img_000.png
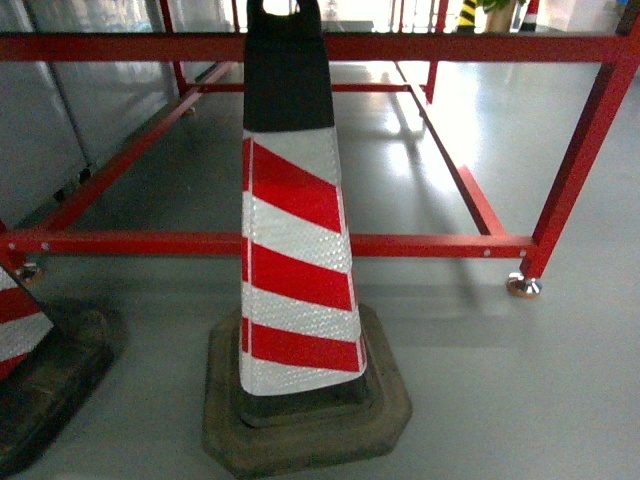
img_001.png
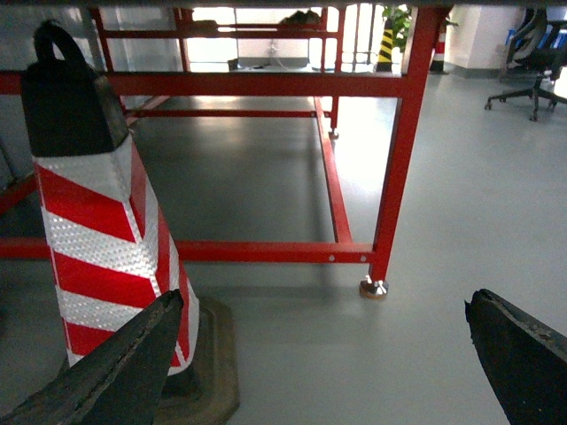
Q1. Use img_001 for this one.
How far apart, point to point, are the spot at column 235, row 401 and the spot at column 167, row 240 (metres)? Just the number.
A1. 0.336

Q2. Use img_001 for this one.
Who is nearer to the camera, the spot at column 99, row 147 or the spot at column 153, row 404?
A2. spot at column 153, row 404

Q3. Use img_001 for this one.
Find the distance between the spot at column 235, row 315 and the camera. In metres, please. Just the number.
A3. 0.892

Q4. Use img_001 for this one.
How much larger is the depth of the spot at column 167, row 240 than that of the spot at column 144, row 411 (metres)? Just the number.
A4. 0.598

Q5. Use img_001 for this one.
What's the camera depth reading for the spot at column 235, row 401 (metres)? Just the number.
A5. 0.680

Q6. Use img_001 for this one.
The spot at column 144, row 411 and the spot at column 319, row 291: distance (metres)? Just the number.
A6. 0.912

